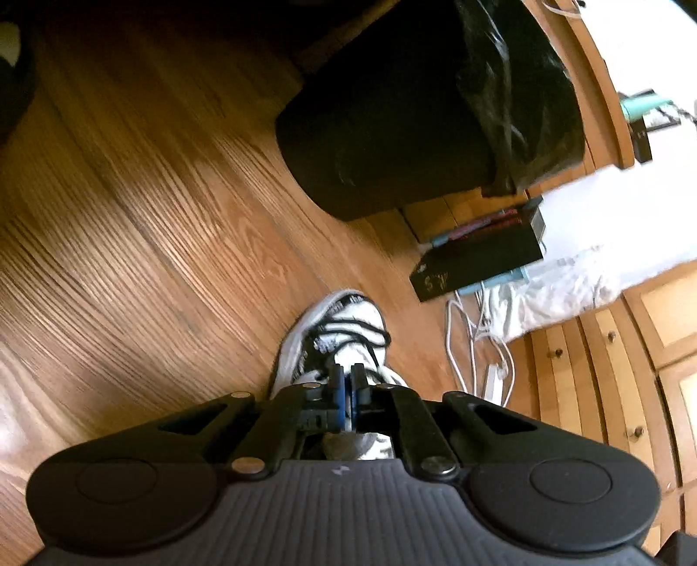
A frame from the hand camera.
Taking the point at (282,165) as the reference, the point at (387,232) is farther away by 180 millimetres.
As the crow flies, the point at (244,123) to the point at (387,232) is 294 millimetres.
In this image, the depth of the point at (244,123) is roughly 311 millimetres.
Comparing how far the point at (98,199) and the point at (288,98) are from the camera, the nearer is the point at (98,199).
